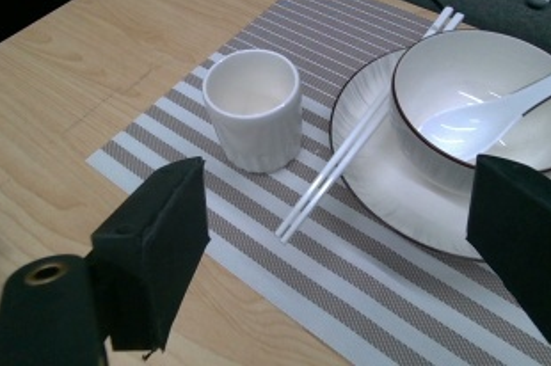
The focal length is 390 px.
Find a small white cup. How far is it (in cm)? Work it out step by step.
Pixel: (251, 82)
Edges: (252, 50), (252, 171)
Apparent size = 171 − 50 = 121 px
Actual size ≈ 8.4 cm
Distance from the camera = focal length × actual size / apparent size = 390 × 8.4 / 121 = 27.1 cm
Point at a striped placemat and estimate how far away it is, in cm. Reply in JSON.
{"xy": [404, 304], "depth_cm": 23.3}
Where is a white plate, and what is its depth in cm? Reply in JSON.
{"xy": [423, 210], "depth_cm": 25.8}
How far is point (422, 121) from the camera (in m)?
0.266
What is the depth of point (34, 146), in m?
0.309
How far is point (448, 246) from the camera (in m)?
0.233
